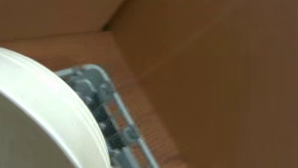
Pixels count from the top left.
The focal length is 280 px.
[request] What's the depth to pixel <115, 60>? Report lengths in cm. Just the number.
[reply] 72.2
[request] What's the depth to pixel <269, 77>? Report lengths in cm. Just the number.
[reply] 53.6
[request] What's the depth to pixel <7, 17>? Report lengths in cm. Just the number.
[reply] 49.9
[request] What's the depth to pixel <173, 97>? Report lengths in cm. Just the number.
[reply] 67.2
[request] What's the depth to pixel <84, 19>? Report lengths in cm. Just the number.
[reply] 65.3
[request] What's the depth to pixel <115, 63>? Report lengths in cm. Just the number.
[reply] 71.8
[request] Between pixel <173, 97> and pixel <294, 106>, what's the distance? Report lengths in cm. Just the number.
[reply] 24.7
